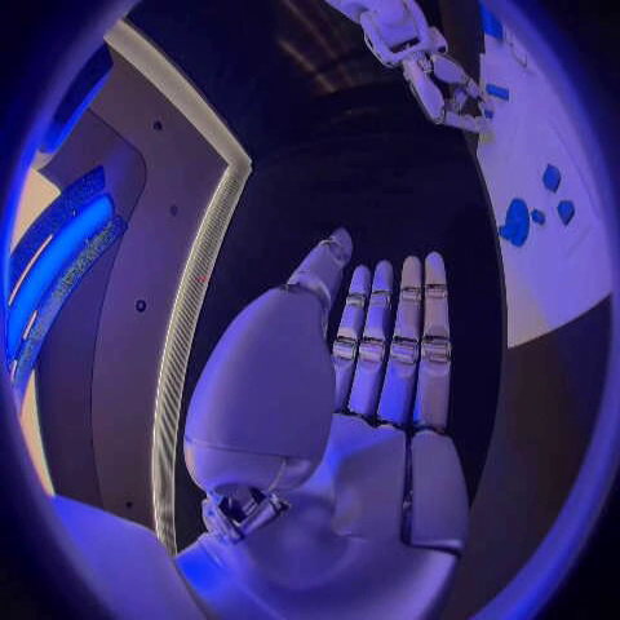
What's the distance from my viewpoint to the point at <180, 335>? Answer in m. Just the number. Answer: 1.20
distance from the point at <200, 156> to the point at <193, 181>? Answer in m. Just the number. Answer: 0.24
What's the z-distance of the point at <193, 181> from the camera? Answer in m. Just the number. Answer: 1.28
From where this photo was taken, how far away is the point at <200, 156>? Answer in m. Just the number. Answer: 1.30
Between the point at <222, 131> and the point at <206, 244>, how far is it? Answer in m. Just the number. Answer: 1.12
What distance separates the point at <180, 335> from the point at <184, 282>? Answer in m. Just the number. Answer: 0.36
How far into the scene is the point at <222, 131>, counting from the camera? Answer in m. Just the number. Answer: 1.43
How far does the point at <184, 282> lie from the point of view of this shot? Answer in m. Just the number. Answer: 1.27
